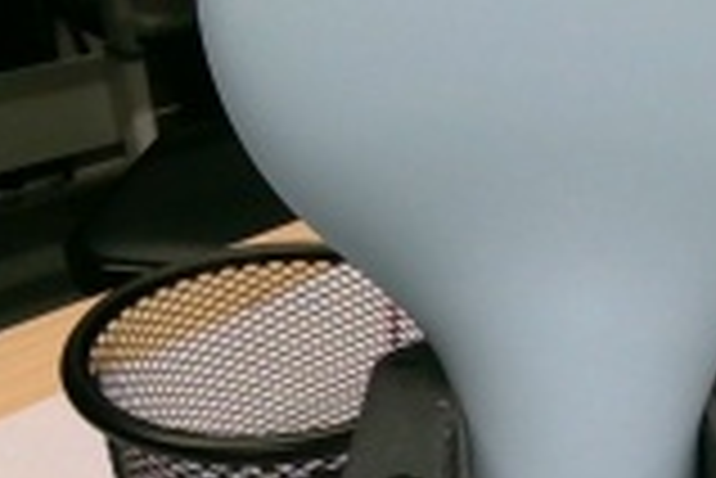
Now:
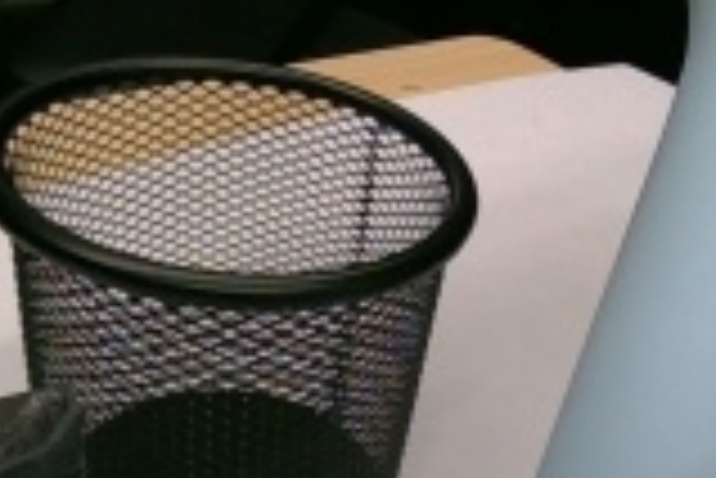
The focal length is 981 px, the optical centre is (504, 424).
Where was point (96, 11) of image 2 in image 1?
[157, 181]
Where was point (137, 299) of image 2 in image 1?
[209, 467]
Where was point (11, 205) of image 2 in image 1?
[100, 409]
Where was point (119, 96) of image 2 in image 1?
[176, 293]
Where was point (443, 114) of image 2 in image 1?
hidden
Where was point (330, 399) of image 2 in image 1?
out of view
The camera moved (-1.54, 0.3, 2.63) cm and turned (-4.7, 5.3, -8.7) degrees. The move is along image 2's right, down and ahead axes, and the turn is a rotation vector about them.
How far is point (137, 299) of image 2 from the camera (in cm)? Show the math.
In image 1: (209, 467)
Lens distortion: small
Without the rotation = (209, 467) rotated by (4.7, -5.3, 8.7) degrees = (110, 333)
Parallax in y = 333 - 299 = 34 px
Pixels from centre = 333 - 424 = -91 px
Depth = (focal length * move down - pixels from centre * move ahead) / parallax = (981 * 0.3 - (-91) * 2.63) / 34 = (294.3 - (-239.33)) / 34 = 533.63 / 34 = 15.7 cm
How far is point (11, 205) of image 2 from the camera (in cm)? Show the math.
In image 1: (100, 409)
Lens distortion: small
Without the rotation = (100, 409) rotated by (4.7, -5.3, 8.7) degrees = (0, 255)
Parallax in y = 255 - 205 = 50 px
Pixels from centre = 255 - 424 = -169 px
Depth = (focal length * move down - pixels from centre * move ahead) / parallax = (981 * 0.3 - (-169) * 2.63) / 50 = (294.3 - (-444.47)) / 50 = 738.77 / 50 = 14.8 cm
